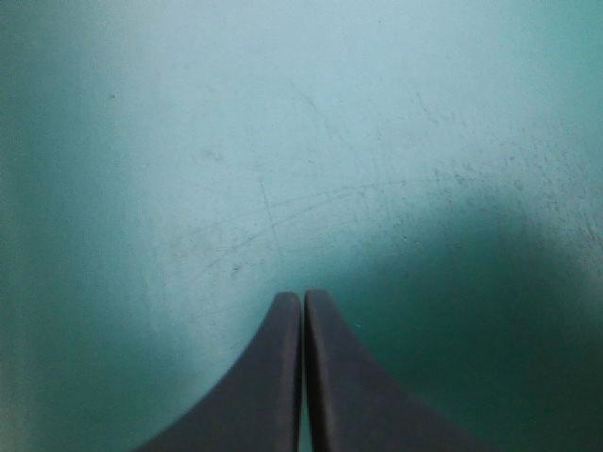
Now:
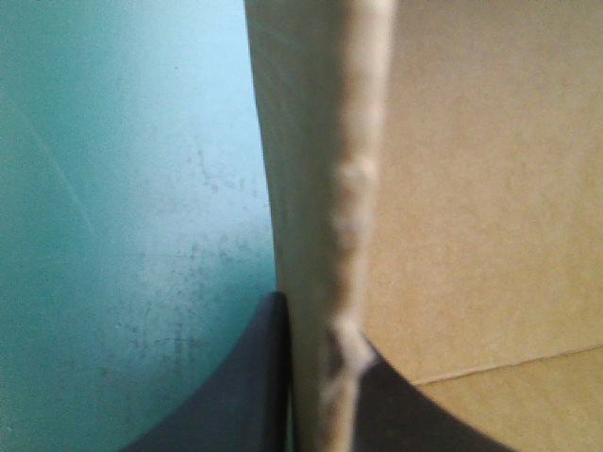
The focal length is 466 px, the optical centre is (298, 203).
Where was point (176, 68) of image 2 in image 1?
[383, 24]
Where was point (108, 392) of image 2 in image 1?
[420, 291]
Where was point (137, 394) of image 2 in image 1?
[440, 291]
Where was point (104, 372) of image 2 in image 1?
[413, 276]
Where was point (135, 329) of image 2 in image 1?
[422, 242]
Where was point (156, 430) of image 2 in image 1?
on the gripper
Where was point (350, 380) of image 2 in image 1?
moved
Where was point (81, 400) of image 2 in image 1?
[405, 299]
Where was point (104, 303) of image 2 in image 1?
[395, 224]
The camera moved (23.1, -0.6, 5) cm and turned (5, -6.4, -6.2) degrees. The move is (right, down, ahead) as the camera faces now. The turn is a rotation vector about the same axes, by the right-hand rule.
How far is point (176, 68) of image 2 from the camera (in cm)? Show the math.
Same point in image 1: (383, 24)
Lens distortion: small
Without the rotation = (383, 24) rotated by (-5, 6.4, 6.2) degrees = (452, 78)
Disparity in x = 452 − 176 = 276 px
Pixels from centre = 452 − 298 = 154 px
Depth = (focal length × move right − pixels from centre × move ahead) / disparity = (466 × 23.1 − 154 × 5) / 276 = (10764.6 − 770) / 276 = 9994.6 / 276 = 36.2 cm
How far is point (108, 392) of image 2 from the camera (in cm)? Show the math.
Same point in image 1: (420, 291)
Lens distortion: small
Without the rotation = (420, 291) rotated by (-5, 6.4, 6.2) degrees = (468, 354)
Disparity in x = 468 − 108 = 360 px
Pixels from centre = 468 − 298 = 170 px
Depth = (focal length × move right − pixels from centre × move ahead) / disparity = (466 × 23.1 − 170 × 5) / 360 = (10764.6 − 850) / 360 = 9914.6 / 360 = 27.5 cm
